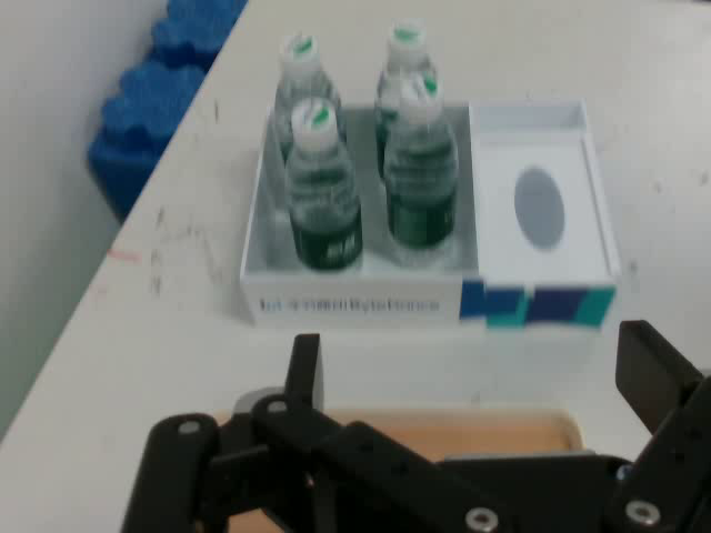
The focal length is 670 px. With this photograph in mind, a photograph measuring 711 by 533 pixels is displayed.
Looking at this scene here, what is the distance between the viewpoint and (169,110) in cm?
79.9

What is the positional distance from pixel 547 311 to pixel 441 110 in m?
0.19

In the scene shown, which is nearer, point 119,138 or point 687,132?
point 687,132

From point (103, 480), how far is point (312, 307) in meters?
0.21

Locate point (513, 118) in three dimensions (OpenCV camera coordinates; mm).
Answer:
(155, -146, 664)

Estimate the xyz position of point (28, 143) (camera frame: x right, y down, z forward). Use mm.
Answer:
(-358, -133, 741)

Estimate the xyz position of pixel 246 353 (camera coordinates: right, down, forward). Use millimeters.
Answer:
(-96, 76, 583)

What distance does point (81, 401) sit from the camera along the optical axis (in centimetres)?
56.8

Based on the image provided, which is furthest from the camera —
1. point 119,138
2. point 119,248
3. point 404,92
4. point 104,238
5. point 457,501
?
point 104,238

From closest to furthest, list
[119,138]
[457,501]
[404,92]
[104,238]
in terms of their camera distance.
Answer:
[457,501]
[404,92]
[119,138]
[104,238]

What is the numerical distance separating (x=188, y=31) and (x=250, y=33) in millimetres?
106

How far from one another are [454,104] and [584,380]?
279mm

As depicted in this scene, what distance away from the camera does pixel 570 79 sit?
2.468ft

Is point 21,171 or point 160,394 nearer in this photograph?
point 160,394

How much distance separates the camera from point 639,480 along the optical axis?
0.336 feet

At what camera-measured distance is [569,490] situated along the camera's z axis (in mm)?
109

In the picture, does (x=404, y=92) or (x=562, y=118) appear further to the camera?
(x=562, y=118)

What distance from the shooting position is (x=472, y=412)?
532 millimetres

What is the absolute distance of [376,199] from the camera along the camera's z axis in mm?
664

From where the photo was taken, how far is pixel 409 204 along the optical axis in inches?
21.32

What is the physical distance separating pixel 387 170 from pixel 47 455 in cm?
35.6

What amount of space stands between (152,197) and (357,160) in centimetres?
21.3

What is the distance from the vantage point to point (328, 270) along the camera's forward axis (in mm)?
570
